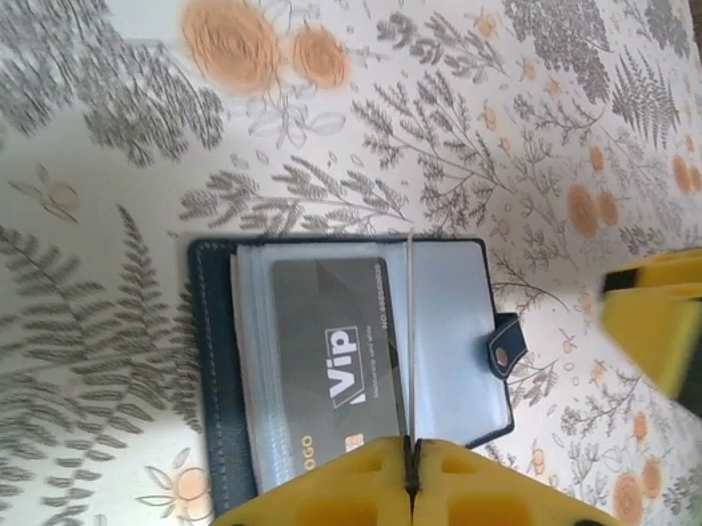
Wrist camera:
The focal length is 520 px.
Prompt: What is the lateral distance, with direction, from the gripper tips to the black card?
A) left: 0.025 m
B) right: 0.025 m
Response: A

Prompt: After a 0.055 m push forward along its pointing axis, is the end effector still shy of the black card?
A) No
B) Yes
Response: B

